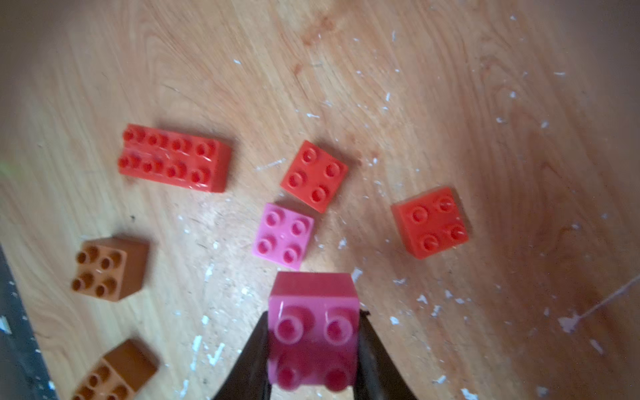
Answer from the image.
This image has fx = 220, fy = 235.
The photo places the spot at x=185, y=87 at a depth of 16.4 centimeters.
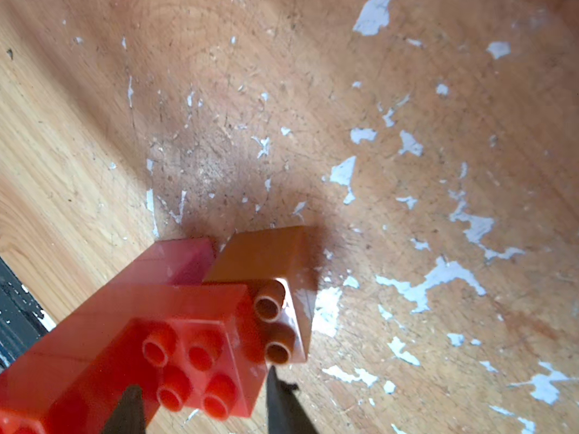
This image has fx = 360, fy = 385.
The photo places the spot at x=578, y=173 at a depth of 13.3 centimeters.
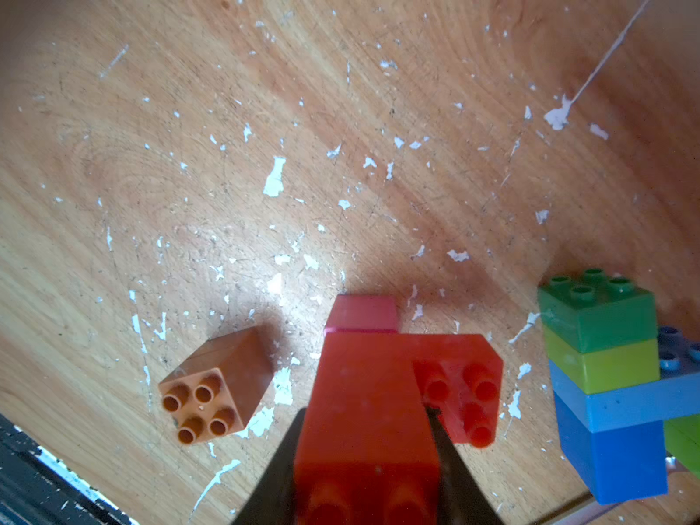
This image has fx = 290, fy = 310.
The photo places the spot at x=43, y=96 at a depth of 15.7 centimeters.
